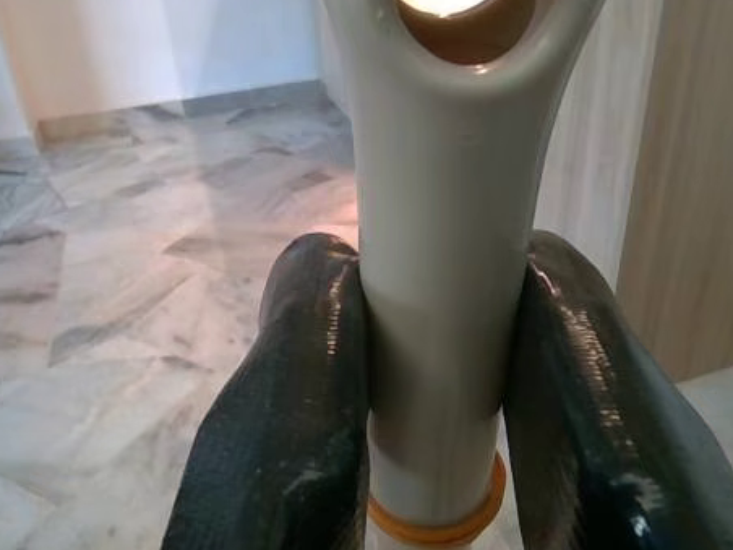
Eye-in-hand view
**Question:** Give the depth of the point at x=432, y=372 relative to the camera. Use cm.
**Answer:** about 8.2 centimeters

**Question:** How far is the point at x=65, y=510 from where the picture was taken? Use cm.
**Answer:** about 102.9 centimeters

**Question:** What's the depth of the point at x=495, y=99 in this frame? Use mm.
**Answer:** about 61 millimeters

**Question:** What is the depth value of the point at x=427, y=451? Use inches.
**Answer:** about 3.7 inches

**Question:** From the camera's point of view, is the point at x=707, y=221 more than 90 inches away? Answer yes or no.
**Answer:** no

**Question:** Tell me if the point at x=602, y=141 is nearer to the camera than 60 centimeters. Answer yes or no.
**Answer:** no

